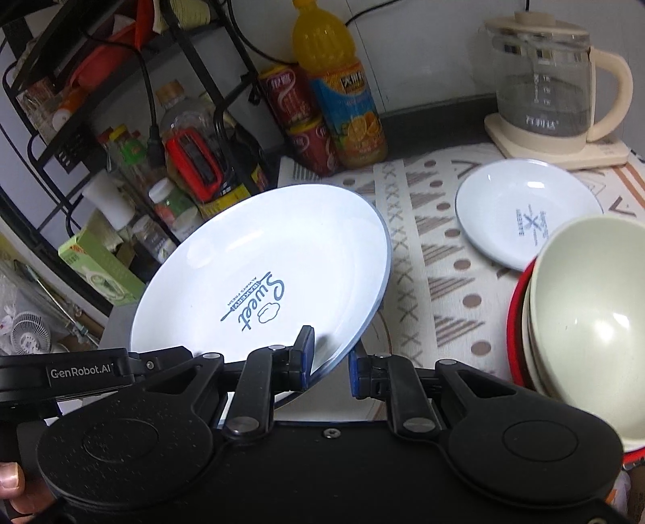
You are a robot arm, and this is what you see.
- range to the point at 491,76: 391 millimeters.
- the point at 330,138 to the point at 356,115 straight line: 75 millimeters.
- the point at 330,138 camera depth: 451 millimeters.
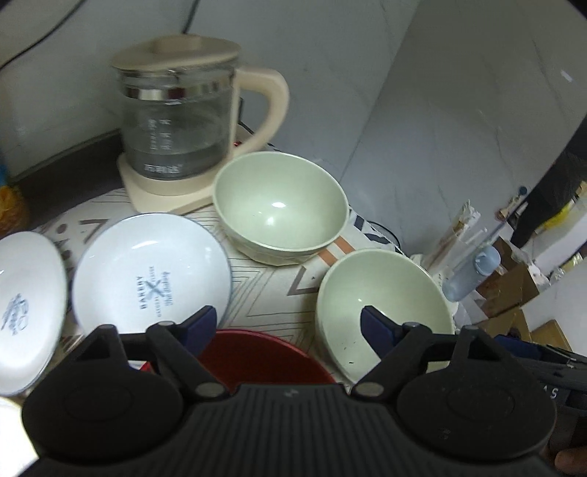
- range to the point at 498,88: 497 millimeters.
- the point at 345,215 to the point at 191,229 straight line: 175 millimeters.
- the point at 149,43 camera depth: 233 millimeters.
